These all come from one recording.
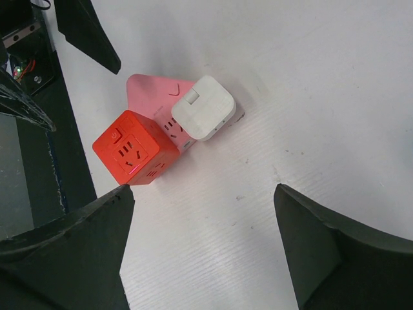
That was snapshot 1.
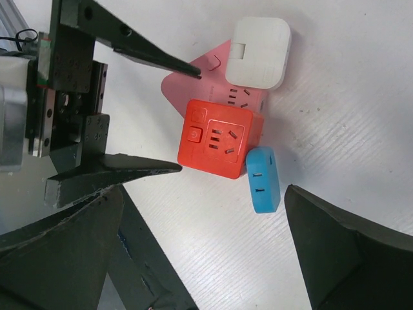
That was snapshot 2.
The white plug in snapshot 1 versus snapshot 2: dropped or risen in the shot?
Dropped
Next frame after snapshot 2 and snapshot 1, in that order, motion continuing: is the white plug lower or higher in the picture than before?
Lower
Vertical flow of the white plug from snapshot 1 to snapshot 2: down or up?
Up
